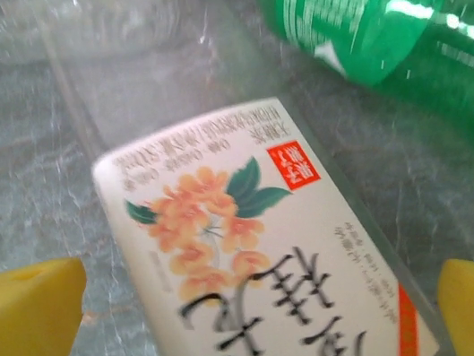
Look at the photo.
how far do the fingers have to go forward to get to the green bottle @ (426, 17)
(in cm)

1.9 cm

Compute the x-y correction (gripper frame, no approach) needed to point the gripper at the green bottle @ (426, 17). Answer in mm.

right 39 mm, then up 63 mm

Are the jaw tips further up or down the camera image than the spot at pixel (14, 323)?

up

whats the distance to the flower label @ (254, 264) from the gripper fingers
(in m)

0.014 m

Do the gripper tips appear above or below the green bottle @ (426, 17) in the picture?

below

